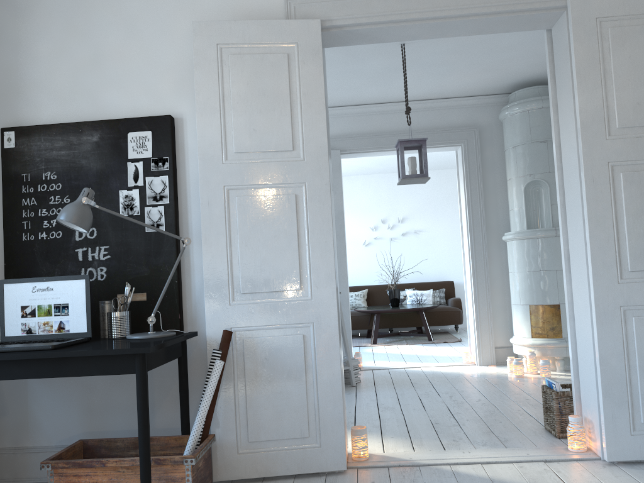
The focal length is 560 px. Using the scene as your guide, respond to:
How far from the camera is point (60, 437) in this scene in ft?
9.80

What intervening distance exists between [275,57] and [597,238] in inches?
73.6

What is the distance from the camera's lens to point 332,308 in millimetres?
2846

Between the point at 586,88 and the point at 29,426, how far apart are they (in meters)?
3.40

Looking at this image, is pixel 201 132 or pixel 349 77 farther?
pixel 349 77

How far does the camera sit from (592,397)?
2870mm

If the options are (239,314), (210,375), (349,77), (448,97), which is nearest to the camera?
(210,375)

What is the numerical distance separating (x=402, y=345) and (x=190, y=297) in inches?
207

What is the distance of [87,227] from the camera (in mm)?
2528

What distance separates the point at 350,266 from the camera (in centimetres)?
993

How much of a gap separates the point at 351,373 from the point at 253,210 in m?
2.67

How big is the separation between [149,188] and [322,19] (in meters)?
1.29

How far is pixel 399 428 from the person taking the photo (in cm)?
360

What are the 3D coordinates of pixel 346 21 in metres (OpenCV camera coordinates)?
(0.13, -1.22, 2.96)

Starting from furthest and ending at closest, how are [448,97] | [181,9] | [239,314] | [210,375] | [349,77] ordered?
[448,97], [349,77], [181,9], [239,314], [210,375]

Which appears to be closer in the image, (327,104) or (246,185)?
(246,185)

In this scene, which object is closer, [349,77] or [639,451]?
[639,451]

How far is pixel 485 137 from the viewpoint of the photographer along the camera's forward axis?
5922 mm

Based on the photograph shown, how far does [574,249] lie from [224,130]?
196cm

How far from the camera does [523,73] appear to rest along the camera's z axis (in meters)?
5.27

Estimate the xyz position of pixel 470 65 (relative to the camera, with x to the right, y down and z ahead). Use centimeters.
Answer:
(132, -166, 498)

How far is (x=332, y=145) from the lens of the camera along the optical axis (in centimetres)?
597

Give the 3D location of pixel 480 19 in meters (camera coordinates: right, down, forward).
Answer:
(0.84, -1.23, 2.96)
